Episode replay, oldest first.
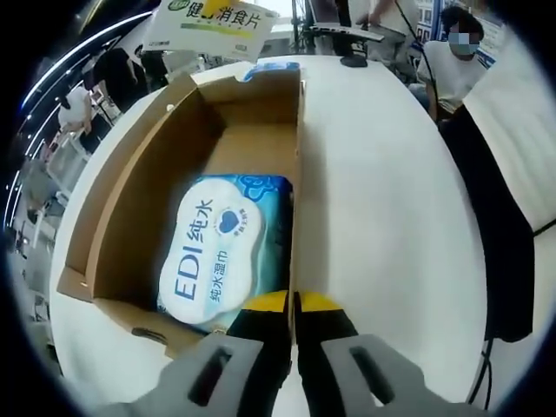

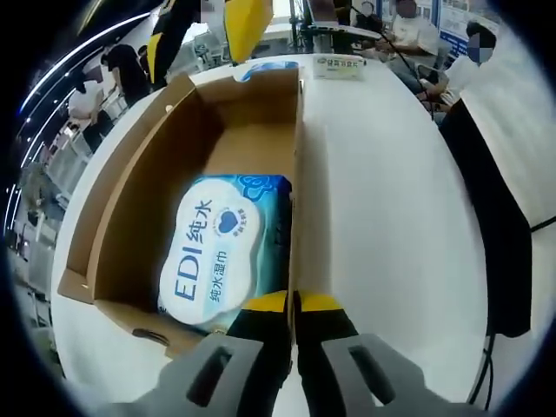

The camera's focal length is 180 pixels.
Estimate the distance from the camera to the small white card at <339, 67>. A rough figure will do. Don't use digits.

twelve inches

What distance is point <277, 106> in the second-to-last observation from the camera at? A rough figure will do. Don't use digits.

nine inches

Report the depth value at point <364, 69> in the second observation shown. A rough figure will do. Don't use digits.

fifteen inches

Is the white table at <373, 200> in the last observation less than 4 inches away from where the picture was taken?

nope

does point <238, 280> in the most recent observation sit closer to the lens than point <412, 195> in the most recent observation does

yep

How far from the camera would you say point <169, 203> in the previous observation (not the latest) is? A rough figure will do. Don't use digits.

seven inches

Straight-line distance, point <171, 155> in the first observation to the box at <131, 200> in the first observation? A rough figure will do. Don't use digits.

three inches

